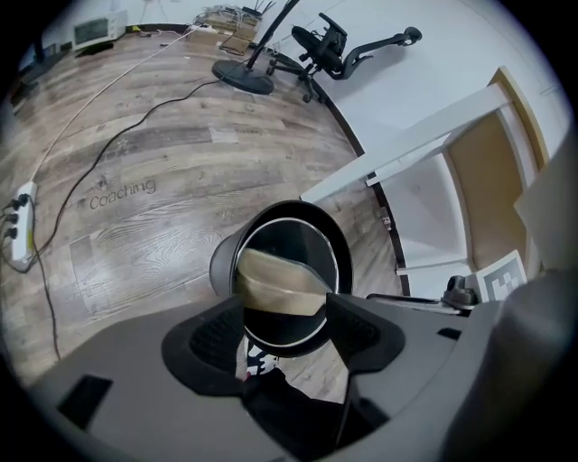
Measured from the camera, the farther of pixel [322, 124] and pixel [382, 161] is pixel [322, 124].
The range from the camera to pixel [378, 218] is 118.5cm.
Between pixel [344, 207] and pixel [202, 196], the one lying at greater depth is pixel [344, 207].
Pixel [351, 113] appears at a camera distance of 117.9cm.
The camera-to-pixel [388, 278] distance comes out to 107.4cm.
